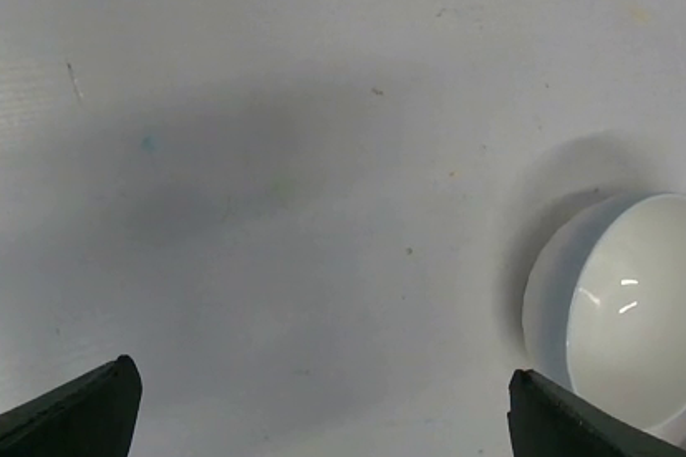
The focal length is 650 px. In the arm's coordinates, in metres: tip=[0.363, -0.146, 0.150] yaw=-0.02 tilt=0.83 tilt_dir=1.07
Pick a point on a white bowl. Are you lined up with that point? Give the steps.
White bowl: pixel (632, 287)
Going straight down, the gripper lands at: (187, 295)
Gap right in the picture: about 0.238 m
Gap up in the picture: about -0.006 m
Picture right, in the arm's axes = (cos(yaw), sin(yaw)) = (cos(-0.02), sin(-0.02)) = (1.000, -0.020)
Picture up, in the arm's axes = (-sin(yaw), cos(yaw)) = (0.020, 1.000)
Move = gap right * picture right + gap up * picture up = 0.238 * (1.000, -0.020) + (-0.006) * (0.020, 1.000) = (0.238, -0.011) m
Target = tip + move = (0.363, -0.146) + (0.238, -0.011) = (0.601, -0.157) m
Distance to move = sqrt(0.238^2 + (-0.011)^2) = 0.238 m
Lined up (within 0.02 m)? 0.238 >= 0.02, so no
